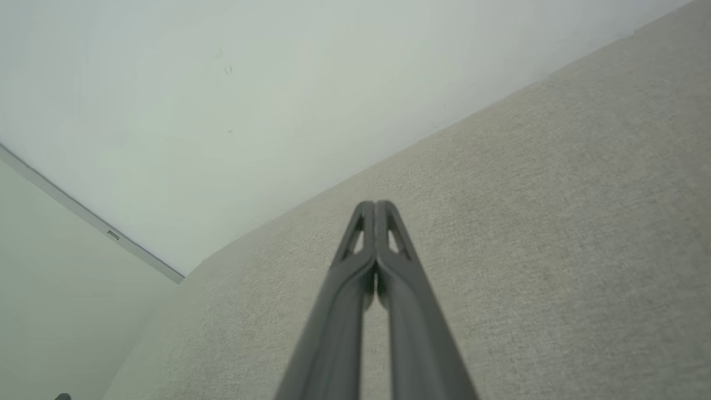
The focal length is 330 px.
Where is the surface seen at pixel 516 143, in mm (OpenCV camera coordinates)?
(165, -58, 328)

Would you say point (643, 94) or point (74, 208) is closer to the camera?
point (643, 94)

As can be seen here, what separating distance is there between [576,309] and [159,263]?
1244mm

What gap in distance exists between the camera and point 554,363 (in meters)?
0.176

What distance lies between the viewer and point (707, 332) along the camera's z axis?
0.143 meters

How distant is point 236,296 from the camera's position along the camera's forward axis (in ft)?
1.566

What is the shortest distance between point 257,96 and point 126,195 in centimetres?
56.0

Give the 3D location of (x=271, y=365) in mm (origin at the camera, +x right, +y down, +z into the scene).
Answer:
(-80, 158, 324)

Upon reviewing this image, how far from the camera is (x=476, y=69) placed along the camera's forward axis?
563 mm

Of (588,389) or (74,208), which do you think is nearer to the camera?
(588,389)

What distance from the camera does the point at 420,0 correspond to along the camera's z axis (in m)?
0.517

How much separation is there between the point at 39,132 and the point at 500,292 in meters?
1.156

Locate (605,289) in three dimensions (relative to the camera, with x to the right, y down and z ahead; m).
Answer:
(0.145, 0.052, 0.182)

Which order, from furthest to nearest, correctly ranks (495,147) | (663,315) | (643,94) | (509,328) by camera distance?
(495,147) → (643,94) → (509,328) → (663,315)

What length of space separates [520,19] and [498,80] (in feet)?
0.322

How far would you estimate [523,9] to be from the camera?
1.628 feet

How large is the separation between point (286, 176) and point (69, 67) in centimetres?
52.4

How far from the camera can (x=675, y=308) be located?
0.156 meters

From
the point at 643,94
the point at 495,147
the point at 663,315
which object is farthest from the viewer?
the point at 495,147

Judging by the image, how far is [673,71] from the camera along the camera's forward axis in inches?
10.28

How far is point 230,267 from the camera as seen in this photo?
59.8 centimetres

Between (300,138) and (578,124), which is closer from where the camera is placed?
(578,124)

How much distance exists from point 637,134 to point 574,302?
0.151 metres
